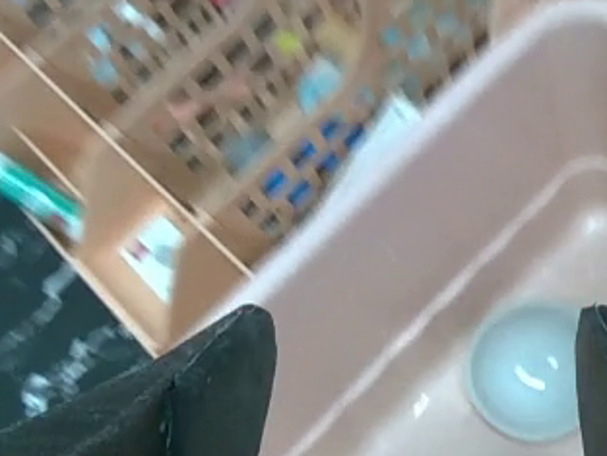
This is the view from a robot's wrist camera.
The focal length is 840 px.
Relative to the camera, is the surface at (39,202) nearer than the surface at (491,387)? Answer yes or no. No.
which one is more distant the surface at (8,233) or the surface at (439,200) The surface at (8,233).
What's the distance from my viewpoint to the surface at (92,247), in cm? 48.5cm.
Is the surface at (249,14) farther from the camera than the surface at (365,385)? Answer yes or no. Yes.
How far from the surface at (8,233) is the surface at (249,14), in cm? 21.7cm.
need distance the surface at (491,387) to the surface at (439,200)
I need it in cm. 11.5cm.
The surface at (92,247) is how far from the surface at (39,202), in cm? 4.0cm.
